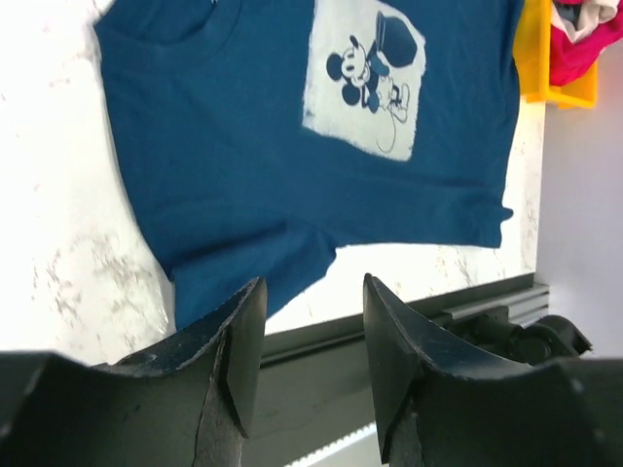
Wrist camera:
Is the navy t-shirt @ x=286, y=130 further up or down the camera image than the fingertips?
up

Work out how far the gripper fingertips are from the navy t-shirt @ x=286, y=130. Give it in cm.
26.3

